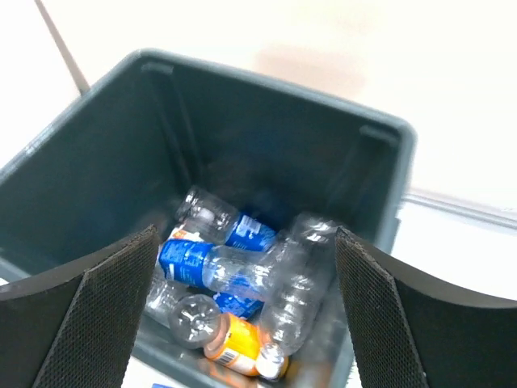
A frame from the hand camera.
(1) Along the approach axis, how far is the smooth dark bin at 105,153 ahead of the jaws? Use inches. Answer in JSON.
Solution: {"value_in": 7.1}
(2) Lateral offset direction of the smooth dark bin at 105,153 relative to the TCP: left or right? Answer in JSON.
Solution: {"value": "left"}
